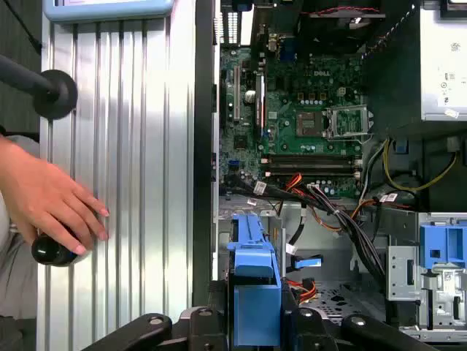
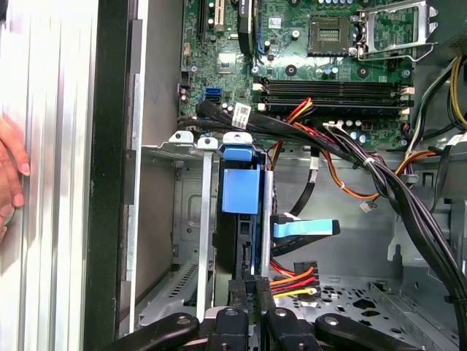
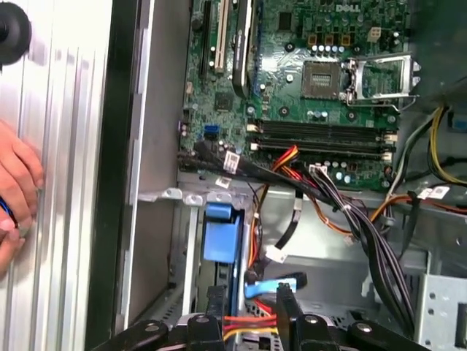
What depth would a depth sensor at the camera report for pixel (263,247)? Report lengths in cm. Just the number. 35.0
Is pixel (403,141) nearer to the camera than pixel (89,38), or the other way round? pixel (403,141)
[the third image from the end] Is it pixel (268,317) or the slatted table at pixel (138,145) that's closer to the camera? pixel (268,317)
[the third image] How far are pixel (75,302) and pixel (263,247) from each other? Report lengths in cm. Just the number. 26.5
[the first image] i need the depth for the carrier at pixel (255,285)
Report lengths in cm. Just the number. 12.7
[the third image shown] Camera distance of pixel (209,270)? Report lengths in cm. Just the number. 20.7
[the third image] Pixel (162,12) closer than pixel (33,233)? Yes
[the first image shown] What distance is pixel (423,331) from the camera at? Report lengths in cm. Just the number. 31.8
